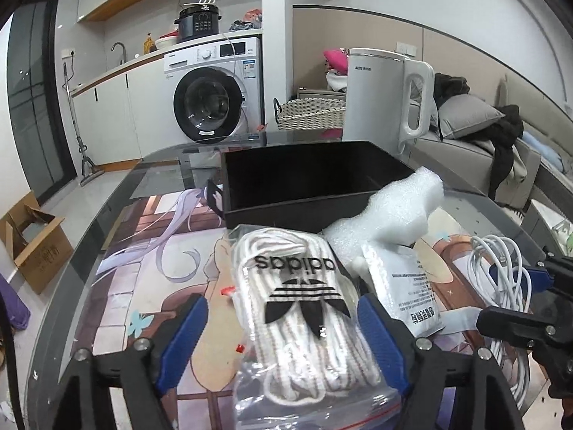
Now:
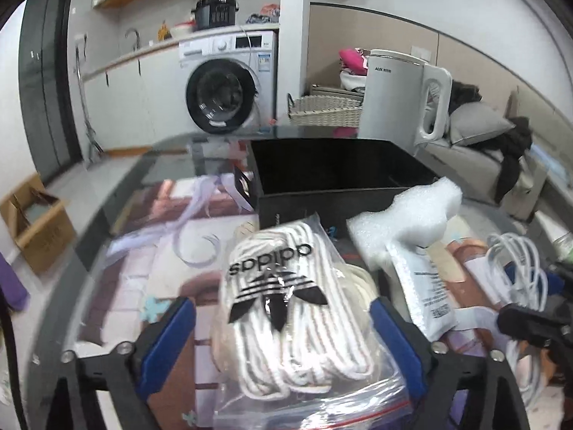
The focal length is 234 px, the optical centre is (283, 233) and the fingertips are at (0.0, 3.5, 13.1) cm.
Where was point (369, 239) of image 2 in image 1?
[344, 246]
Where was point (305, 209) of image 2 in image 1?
[274, 221]
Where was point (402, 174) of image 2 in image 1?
[381, 175]
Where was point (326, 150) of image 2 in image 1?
[300, 156]
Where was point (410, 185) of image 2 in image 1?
[386, 183]
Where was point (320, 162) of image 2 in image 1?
[296, 169]
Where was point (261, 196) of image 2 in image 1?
[227, 212]
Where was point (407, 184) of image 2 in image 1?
[385, 184]
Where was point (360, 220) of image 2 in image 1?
[335, 228]
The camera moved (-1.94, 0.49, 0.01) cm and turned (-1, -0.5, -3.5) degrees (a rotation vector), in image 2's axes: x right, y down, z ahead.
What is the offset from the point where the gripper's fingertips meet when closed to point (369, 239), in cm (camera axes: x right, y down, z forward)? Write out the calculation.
Match in image 1: (344, 246)
Lens distortion: too large to triangulate
Depth ≈ 14.3 cm
Right of the camera ≈ 5.5 cm
Down from the camera ≈ 0.4 cm
Offset = (right, down, depth) - fingertips = (5.5, 0.4, 14.3) - (0.0, 3.5, 13.1) = (5.5, -3.1, 1.2) cm
Would closing now pinch that exact spot? no
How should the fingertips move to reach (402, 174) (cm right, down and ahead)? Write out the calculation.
Match in image 1: (381, 175)
Lens distortion: too large to triangulate
Depth ≈ 23.8 cm
Right of the camera ≈ 13.6 cm
Down from the camera ≈ -6.8 cm
Offset = (right, down, depth) - fingertips = (13.6, -6.8, 23.8) - (0.0, 3.5, 13.1) = (13.6, -10.3, 10.7) cm
Would closing now pinch that exact spot? no
